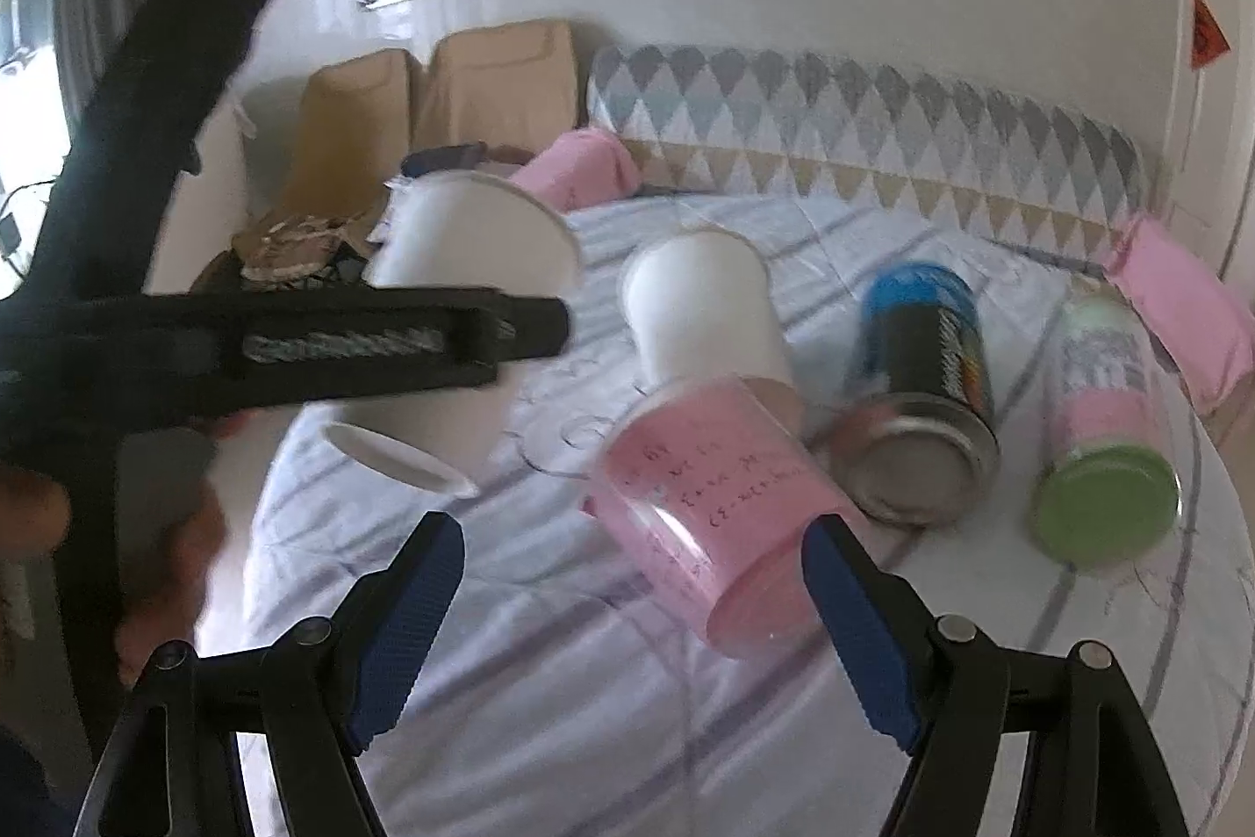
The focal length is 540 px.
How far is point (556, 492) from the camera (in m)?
0.208
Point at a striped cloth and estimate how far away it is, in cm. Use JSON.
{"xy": [574, 761], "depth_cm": 12.6}
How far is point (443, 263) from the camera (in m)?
0.150
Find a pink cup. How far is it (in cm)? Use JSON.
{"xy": [700, 484], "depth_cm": 13.5}
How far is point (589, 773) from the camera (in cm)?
12.3
